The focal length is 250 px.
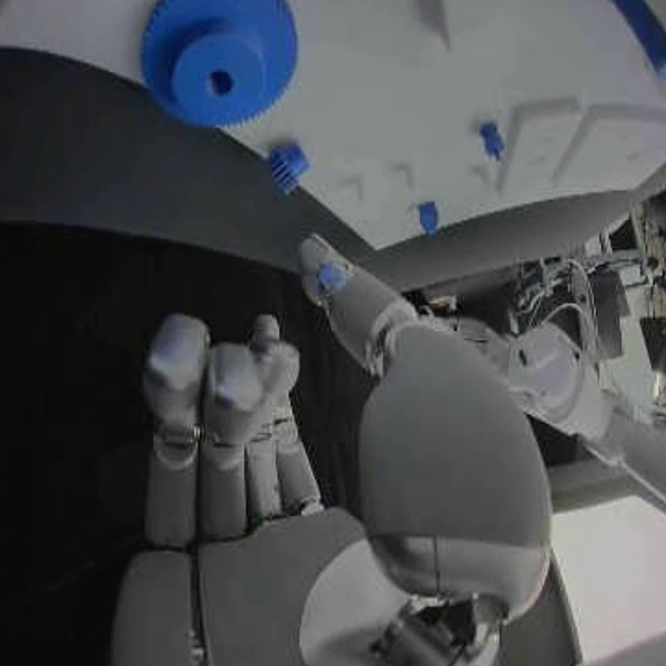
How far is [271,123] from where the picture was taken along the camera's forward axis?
0.389 ft

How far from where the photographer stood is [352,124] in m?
0.13

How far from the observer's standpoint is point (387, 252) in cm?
38.1

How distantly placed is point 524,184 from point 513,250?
312 mm

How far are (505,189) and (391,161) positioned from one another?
140mm

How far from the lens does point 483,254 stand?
45.5 cm

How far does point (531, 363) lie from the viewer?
24.6 centimetres

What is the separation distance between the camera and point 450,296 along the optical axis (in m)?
1.70

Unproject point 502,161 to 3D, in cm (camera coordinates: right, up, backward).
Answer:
(14.1, 11.8, -16.5)

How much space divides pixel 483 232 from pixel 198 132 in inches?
15.35

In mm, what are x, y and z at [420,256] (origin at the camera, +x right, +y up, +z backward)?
(156, 112, -426)

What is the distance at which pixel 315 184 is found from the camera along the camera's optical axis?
7.16 inches

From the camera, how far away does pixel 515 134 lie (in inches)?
5.07

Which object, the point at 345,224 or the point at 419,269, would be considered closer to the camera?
the point at 345,224

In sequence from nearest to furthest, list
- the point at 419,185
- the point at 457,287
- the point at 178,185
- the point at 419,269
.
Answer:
the point at 178,185
the point at 419,185
the point at 419,269
the point at 457,287

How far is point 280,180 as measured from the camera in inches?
5.36

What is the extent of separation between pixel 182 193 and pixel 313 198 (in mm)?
109

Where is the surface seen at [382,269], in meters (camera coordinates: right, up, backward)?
(0.090, 0.095, -0.455)

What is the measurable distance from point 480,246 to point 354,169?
34.8 centimetres

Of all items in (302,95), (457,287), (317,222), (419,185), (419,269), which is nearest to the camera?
(302,95)

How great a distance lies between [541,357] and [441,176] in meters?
0.20

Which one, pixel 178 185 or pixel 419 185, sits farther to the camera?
pixel 419 185
